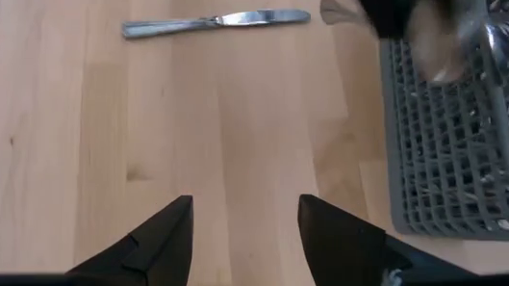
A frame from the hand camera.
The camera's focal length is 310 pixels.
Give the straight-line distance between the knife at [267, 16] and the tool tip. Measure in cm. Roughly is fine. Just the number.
32
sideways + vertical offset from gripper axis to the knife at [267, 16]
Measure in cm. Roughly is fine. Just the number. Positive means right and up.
[5, 8]
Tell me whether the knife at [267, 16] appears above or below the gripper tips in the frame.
above
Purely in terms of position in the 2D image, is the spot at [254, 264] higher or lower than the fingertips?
lower
